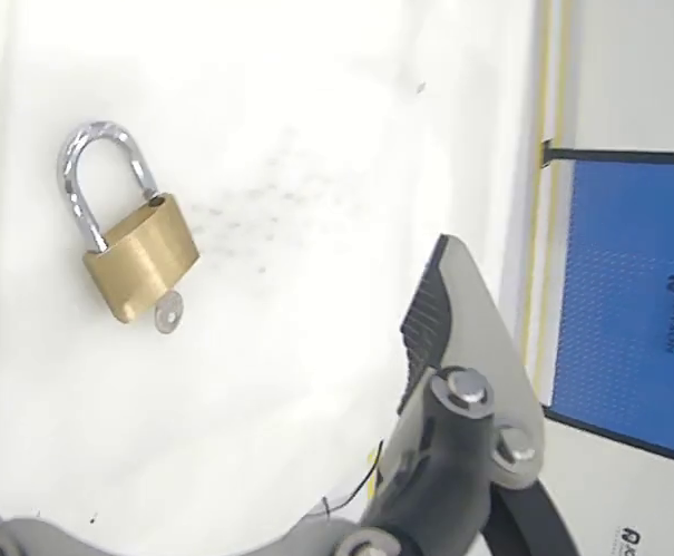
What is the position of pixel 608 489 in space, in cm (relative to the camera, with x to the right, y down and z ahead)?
(158.1, 124.9, 371.7)

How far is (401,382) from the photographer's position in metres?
0.474

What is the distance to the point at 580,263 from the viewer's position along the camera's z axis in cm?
335.9

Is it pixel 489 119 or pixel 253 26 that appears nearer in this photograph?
pixel 253 26

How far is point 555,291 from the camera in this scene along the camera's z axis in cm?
349.0

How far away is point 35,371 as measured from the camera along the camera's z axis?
185 millimetres

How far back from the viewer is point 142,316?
223 mm

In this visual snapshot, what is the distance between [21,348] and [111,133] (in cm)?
8.8

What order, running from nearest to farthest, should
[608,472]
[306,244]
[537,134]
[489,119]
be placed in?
[306,244]
[489,119]
[537,134]
[608,472]

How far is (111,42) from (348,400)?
0.298 m

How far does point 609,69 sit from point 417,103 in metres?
2.946

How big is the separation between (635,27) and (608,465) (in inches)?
95.92

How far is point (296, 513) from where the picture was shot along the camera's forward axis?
0.388 metres

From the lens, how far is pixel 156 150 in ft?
0.683

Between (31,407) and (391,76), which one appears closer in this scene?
(31,407)

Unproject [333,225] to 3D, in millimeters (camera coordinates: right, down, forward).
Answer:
(-2, -32, 332)

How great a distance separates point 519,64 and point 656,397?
129.61 inches

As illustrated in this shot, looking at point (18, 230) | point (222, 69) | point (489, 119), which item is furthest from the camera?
point (489, 119)

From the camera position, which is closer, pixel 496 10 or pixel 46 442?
pixel 46 442

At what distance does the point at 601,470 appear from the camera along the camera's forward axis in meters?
3.692

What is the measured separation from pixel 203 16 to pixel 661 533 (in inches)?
164.53

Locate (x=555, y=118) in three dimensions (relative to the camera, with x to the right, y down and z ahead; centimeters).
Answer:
(114.7, -85.6, 313.0)

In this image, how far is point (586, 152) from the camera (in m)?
3.111
